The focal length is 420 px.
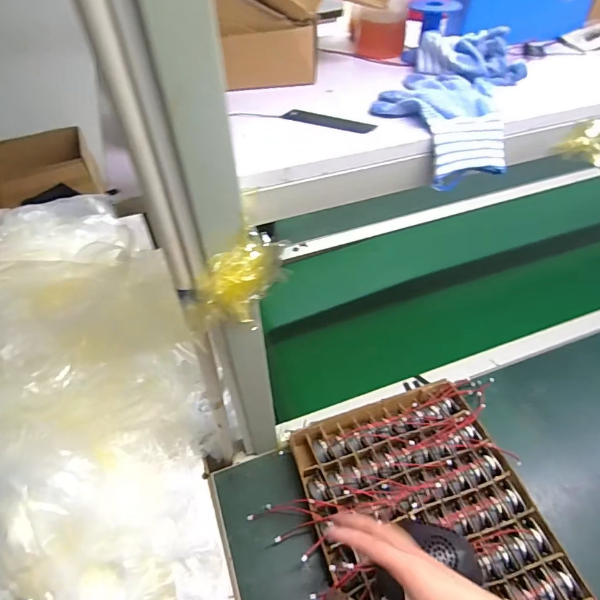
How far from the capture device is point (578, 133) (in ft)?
1.582

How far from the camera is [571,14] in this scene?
589mm

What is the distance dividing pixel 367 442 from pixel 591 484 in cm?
36.9

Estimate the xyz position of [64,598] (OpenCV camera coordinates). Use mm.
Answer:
(-299, 379, 530)

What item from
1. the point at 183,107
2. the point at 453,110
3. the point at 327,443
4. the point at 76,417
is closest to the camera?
the point at 183,107

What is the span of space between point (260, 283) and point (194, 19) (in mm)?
209

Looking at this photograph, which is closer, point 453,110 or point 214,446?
point 453,110

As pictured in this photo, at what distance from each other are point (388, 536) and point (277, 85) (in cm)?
51.2

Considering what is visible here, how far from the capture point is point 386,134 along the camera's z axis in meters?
0.412

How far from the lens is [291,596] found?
572 mm

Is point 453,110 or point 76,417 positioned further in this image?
point 76,417

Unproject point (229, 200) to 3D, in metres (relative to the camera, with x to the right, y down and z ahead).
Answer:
(-0.056, -0.079, 0.331)

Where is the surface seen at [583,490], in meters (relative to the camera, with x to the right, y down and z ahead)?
(0.455, 0.306, 0.668)

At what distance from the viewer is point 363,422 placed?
69.4 cm

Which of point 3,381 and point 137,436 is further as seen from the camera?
point 137,436

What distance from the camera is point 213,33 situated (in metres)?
0.249

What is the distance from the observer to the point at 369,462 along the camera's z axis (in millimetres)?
655

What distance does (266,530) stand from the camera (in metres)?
0.631

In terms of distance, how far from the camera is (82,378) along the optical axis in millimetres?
600

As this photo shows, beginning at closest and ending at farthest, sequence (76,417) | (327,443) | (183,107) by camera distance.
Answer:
(183,107) → (76,417) → (327,443)

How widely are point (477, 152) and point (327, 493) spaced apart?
50.5 cm

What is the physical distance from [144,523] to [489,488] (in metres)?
0.502

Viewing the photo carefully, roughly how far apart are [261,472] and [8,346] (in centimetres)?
42.4
